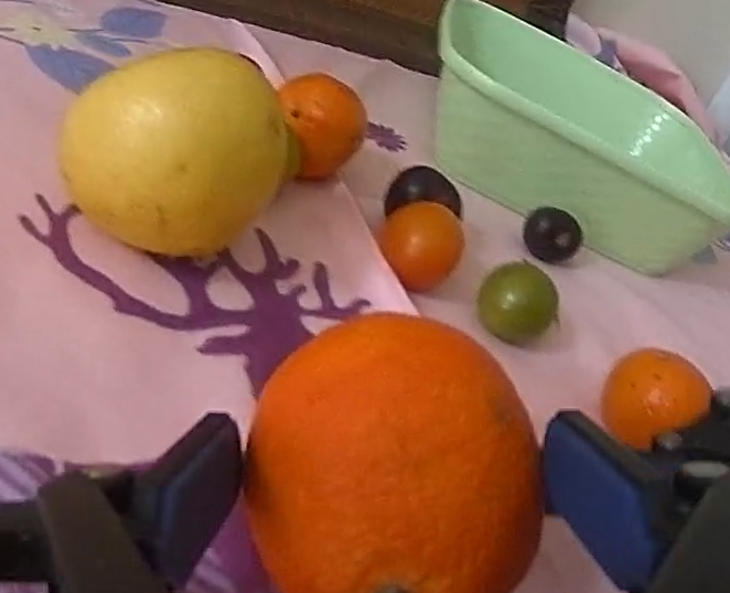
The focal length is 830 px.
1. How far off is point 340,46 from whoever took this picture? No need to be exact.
47 cm
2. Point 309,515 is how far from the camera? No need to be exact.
14 cm
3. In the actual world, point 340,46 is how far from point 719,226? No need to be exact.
24 cm
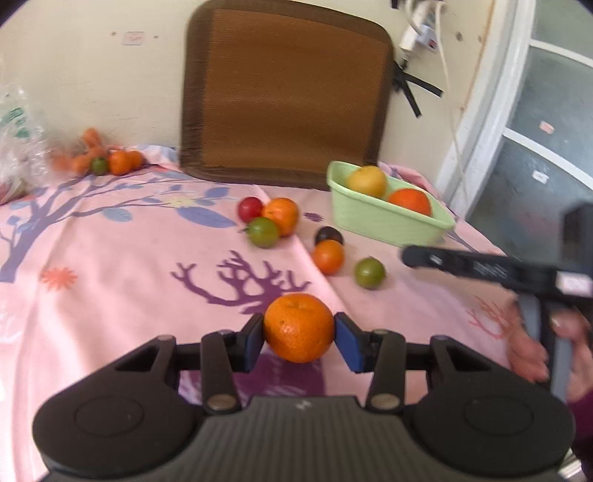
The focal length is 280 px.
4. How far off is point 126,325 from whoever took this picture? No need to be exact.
15 cm
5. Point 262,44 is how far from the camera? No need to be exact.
35 cm
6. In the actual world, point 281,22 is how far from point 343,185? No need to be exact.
30 cm
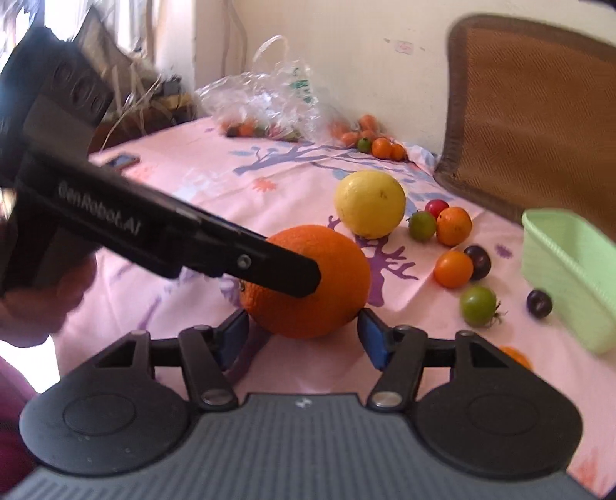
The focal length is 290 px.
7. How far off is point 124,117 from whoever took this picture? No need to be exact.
66 cm
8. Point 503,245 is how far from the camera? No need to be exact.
26 cm
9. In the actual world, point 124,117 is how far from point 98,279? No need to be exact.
71 cm
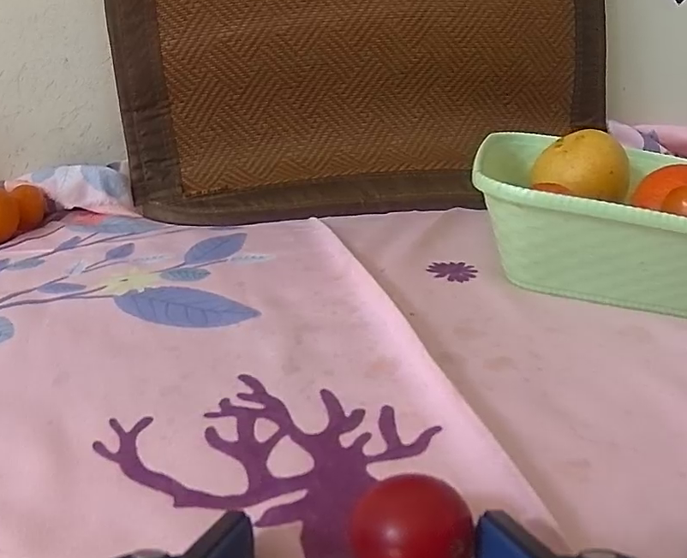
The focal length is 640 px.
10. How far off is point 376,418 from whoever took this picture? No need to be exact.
21 cm
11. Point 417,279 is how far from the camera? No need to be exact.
31 cm
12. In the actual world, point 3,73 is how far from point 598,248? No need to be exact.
42 cm
